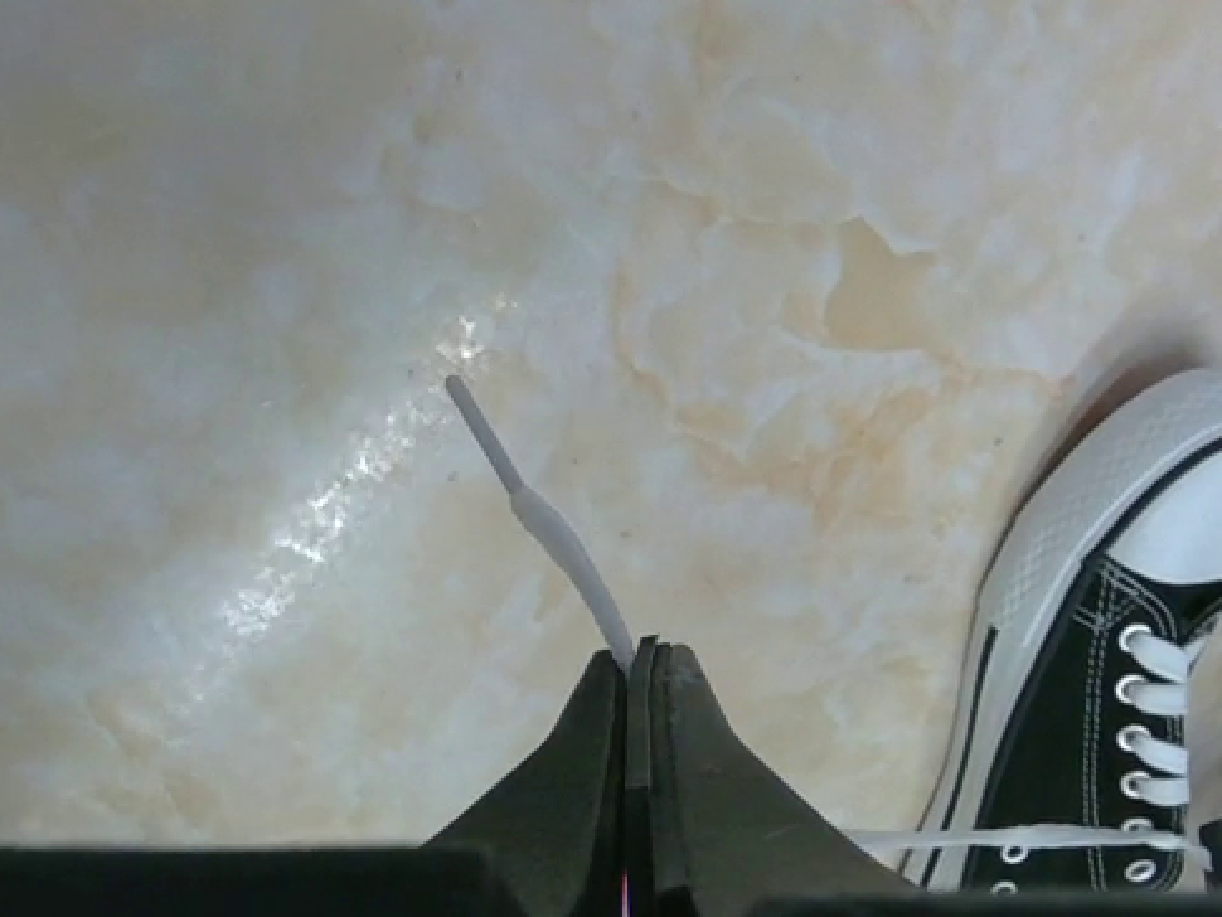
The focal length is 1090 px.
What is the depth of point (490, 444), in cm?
22.8
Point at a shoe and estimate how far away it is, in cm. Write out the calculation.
Position in the image: (1119, 568)
Endpoints: (979, 606), (1194, 659)
Size in pixels = sqrt((1194 - 979)^2 + (659 - 606)^2) = 221 px
Real size: about 6.2 cm
Distance = focal length * real size / size in pixels = 1090 * 6.2 / 221 = 30.6 cm
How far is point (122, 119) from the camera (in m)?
0.17
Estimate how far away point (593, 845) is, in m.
0.08
